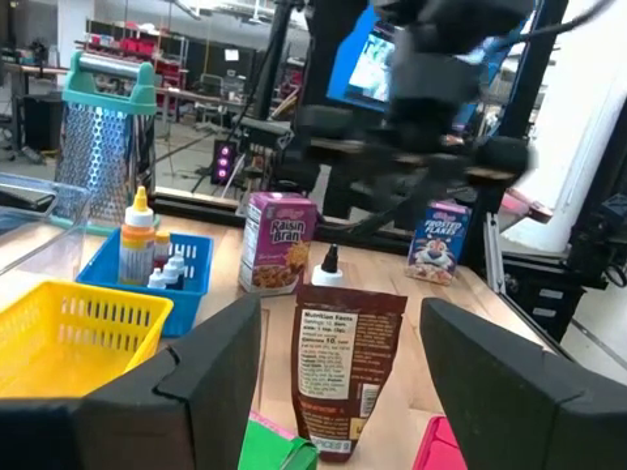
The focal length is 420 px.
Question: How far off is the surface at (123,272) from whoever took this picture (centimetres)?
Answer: 44.4

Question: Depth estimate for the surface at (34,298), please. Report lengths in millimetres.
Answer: 330

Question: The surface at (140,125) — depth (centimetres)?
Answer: 61.1

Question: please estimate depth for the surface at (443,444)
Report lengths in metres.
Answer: 0.277

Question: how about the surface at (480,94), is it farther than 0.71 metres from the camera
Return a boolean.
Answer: False

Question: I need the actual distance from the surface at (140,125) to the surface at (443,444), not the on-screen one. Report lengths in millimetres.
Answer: 560

